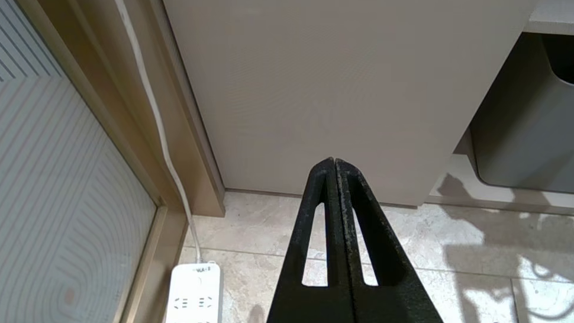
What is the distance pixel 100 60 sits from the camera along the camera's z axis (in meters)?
0.457

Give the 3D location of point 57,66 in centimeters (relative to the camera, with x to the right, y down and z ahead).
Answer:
(-23.8, -9.8, 41.5)

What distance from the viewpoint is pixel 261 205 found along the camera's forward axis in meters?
0.810

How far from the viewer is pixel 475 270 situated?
0.723 m

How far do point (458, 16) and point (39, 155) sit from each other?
0.462 meters

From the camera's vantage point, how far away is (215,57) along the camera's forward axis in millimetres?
514

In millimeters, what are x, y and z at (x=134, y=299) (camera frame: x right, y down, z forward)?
(-244, 220, 613)

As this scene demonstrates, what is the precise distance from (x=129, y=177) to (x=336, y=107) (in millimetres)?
323

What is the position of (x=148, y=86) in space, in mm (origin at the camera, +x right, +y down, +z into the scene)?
(-157, -85, 449)

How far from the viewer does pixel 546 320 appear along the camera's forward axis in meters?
0.668

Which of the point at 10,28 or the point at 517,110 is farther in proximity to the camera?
the point at 517,110

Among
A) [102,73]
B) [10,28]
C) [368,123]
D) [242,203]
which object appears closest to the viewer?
[10,28]

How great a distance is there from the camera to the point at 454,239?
759 mm

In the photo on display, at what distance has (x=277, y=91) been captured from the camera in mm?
555

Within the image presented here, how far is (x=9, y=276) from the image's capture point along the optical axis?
371mm

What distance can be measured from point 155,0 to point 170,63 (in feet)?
0.242

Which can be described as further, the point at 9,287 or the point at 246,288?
the point at 246,288

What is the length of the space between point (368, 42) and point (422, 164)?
0.899 feet

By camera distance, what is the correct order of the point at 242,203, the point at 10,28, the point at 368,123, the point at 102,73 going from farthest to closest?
the point at 242,203 → the point at 368,123 → the point at 102,73 → the point at 10,28

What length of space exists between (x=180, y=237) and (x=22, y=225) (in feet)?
1.286

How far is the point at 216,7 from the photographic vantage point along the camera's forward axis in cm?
45.2

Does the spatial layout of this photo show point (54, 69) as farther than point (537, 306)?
No

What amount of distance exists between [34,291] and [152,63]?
0.282m
